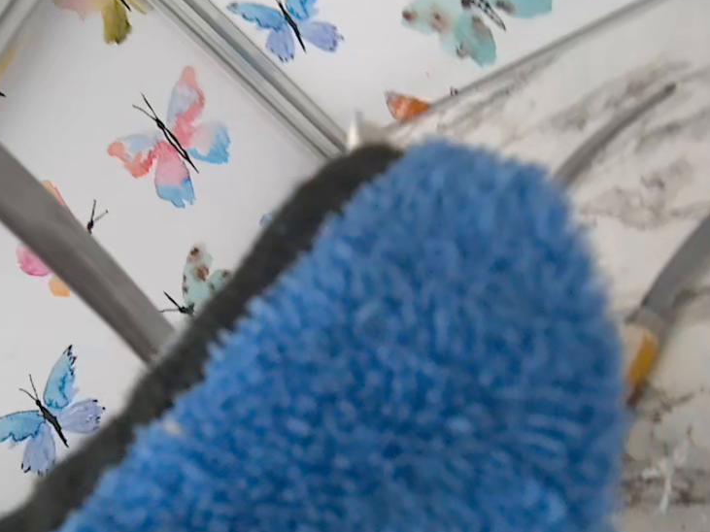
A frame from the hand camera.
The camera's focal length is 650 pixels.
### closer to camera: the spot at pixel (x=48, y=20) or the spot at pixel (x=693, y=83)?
the spot at pixel (x=693, y=83)

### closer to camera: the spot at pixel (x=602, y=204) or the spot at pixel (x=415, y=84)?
the spot at pixel (x=602, y=204)

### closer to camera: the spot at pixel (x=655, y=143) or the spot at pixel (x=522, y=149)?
the spot at pixel (x=655, y=143)

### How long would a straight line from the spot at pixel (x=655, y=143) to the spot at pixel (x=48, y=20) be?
60.6cm

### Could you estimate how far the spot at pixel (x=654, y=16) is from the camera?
53.3cm

